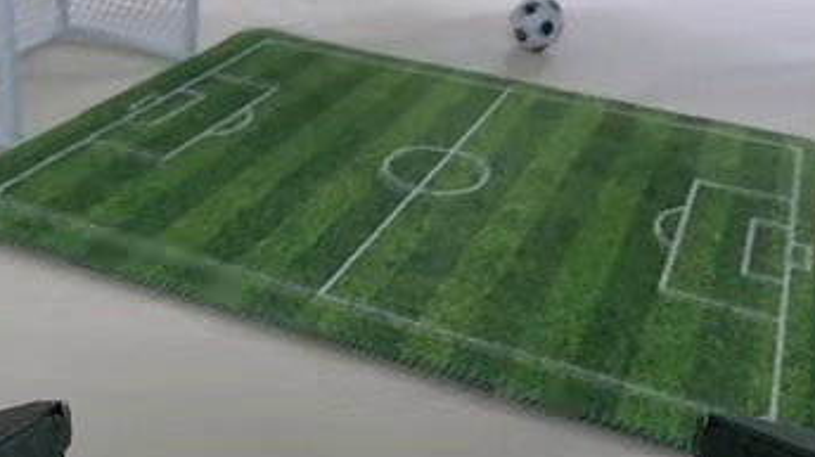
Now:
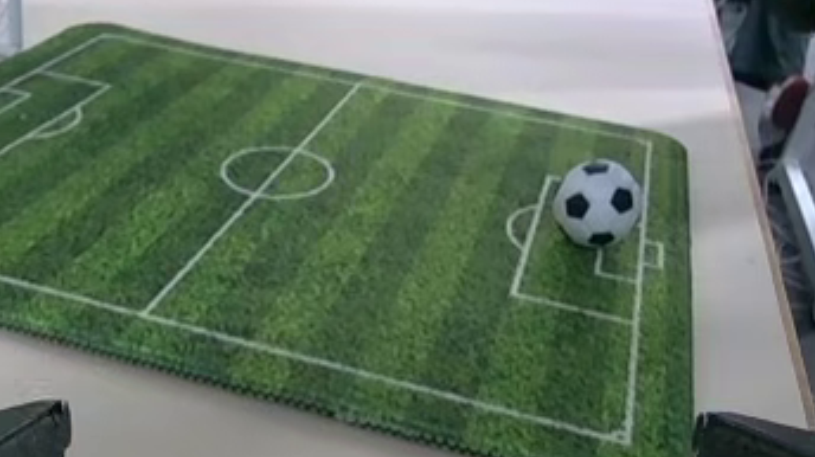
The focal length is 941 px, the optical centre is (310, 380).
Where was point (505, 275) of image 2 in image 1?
[654, 271]
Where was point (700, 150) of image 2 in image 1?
out of view
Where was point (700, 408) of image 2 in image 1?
out of view
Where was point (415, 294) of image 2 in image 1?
[569, 285]
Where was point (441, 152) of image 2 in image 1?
[591, 155]
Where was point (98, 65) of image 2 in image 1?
[264, 68]
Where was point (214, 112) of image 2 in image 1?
[374, 113]
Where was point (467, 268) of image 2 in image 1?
[617, 263]
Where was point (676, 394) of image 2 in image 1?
out of view
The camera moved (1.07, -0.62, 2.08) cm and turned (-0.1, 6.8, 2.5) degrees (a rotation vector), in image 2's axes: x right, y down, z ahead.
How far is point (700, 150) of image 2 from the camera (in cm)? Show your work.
Match in image 1: out of view, so can't triangulate
Depth ≈ 32.0 cm
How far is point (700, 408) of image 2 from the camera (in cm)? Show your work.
Match in image 1: out of view, so can't triangulate
Depth ≈ 19.6 cm
